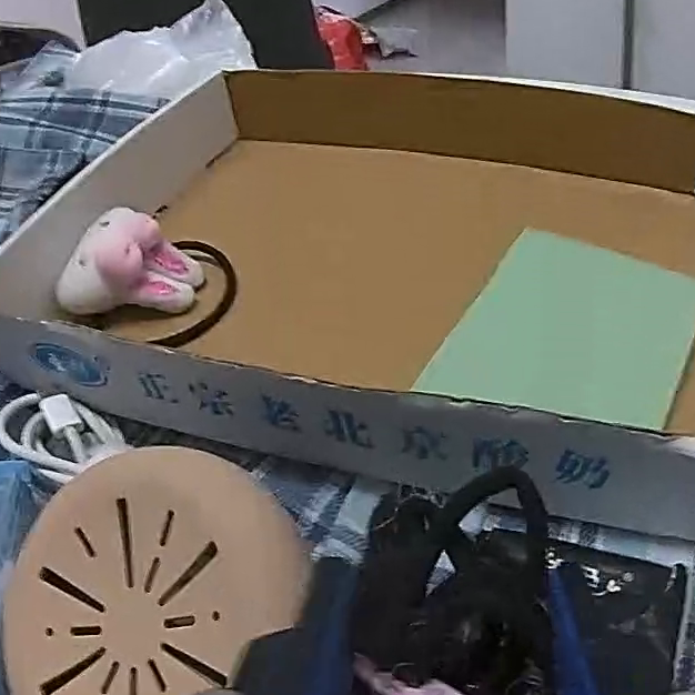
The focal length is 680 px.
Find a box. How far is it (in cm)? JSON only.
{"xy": [362, 201], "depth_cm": 27.3}
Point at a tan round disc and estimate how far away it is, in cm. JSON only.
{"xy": [158, 562], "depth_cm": 13.2}
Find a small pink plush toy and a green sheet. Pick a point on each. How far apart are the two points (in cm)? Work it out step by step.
Small pink plush toy: at (121, 261), depth ≈ 21.2 cm
Green sheet: at (584, 331), depth ≈ 20.7 cm
Difference in the image plane ≈ 15.6 cm
Depth difference = 21.2 − 20.7 = 0.5 cm
Straight-line distance = √(difference in the image plane² + depth difference²) = √(15.6² + 0.5²) = 15.6 cm
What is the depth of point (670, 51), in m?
1.152
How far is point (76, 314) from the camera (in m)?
0.225
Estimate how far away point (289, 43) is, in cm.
98.4
